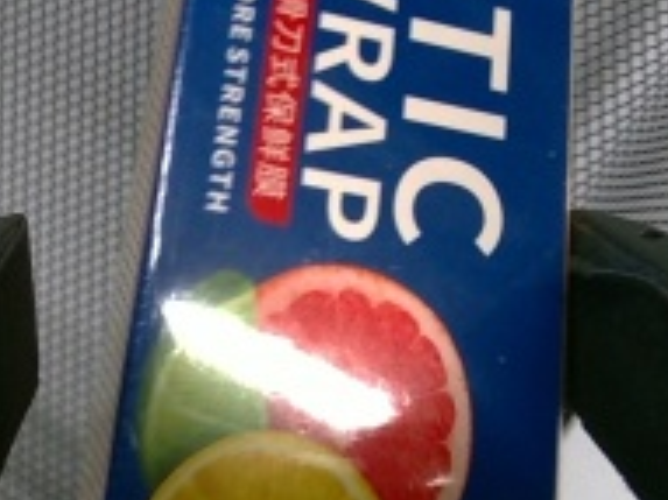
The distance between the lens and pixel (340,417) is ninety millimetres.
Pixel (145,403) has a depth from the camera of seventy-nine millimetres.
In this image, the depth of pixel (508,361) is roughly ninety-seven millimetres.
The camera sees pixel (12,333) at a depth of eighty-nine millimetres.
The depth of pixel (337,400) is ninety millimetres.
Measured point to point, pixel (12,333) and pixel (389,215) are forty-eight millimetres apart.
